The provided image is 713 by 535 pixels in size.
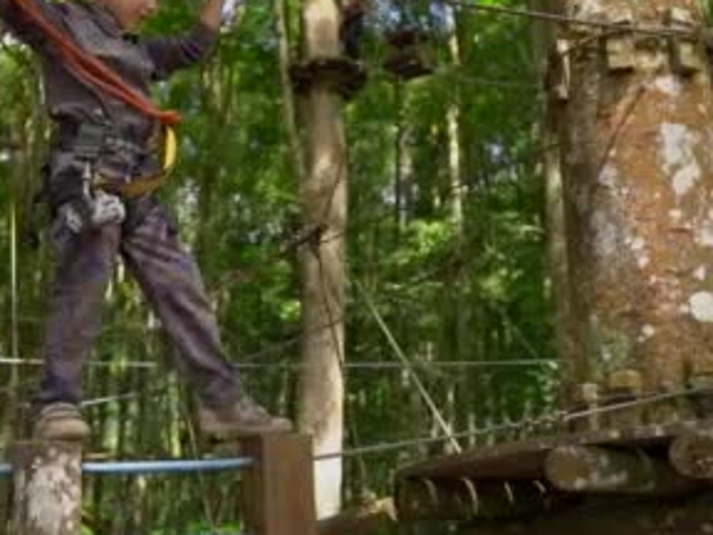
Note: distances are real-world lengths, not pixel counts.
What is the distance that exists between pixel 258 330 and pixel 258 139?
351cm

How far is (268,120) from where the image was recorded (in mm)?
19019

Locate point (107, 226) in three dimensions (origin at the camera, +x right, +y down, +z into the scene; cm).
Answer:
(-69, -11, 297)

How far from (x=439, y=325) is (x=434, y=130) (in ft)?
14.4

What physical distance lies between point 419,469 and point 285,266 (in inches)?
634

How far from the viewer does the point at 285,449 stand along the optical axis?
2.68 metres

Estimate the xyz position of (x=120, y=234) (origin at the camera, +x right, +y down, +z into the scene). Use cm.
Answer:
(-68, -10, 309)

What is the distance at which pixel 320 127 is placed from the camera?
8.18 m

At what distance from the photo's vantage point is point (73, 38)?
315 cm

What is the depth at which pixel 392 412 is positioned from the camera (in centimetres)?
2200

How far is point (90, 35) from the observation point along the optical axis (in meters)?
3.21

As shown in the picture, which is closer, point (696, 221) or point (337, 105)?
point (696, 221)

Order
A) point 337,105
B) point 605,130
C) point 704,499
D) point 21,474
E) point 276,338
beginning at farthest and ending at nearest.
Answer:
point 276,338 > point 337,105 > point 605,130 > point 704,499 > point 21,474

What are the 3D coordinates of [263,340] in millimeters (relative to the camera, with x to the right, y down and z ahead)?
(-1754, 1369, 20323)

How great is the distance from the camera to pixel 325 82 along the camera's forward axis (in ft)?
26.9

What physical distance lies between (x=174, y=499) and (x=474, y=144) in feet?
29.1

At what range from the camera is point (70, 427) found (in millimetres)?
2713

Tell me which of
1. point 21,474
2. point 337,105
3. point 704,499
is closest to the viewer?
point 21,474

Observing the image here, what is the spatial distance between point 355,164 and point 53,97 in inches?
701

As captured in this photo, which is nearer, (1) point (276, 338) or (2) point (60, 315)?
(2) point (60, 315)

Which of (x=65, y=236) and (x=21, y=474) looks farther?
(x=65, y=236)

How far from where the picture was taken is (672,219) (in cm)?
321

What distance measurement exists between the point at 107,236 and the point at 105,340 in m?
13.9
